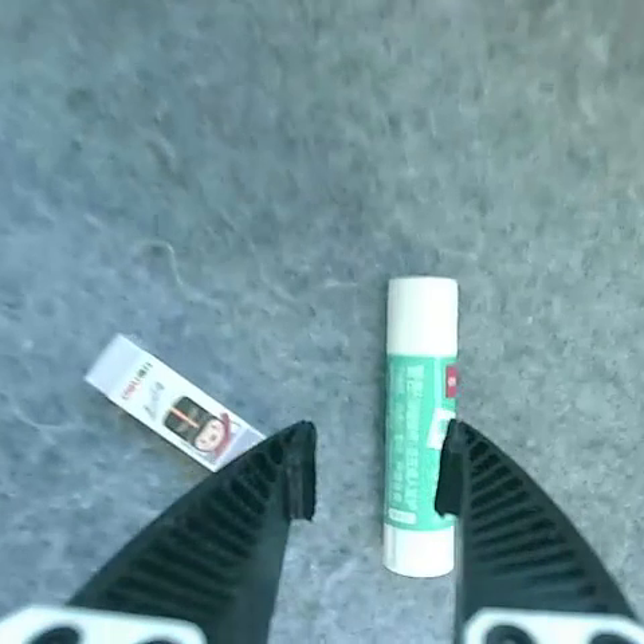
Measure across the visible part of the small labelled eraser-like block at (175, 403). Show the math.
Actual size ~ 1.5 cm
Endpoints: (156, 430), (190, 382)
Size in the image = sqrt((190 - 156)**2 + (430 - 382)**2) = 59 px
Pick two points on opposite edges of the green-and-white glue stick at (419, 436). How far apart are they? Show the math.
Actual size ~ 8.5 cm
Endpoints: (417, 577), (423, 277)
Size in the image = sqrt((423 - 417)**2 + (577 - 277)**2) = 300 px
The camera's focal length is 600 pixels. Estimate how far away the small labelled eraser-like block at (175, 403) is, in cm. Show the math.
Depth = focal length * actual size / size in the image = 600 * 1.5 / 59 = 15.3 cm
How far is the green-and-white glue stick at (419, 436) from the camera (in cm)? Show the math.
Depth = focal length * actual size / size in the image = 600 * 8.5 / 300 = 17.0 cm
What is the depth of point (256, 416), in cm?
17.9
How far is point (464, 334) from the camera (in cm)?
18.6
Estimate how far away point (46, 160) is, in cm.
17.8
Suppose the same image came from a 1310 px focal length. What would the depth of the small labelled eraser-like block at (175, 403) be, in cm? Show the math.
Depth = focal length * actual size / size in the image = 1310 * 1.5 / 59 = 33.3 cm
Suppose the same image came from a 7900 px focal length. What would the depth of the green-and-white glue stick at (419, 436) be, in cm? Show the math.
Depth = focal length * actual size / size in the image = 7900 * 8.5 / 300 = 223.8 cm
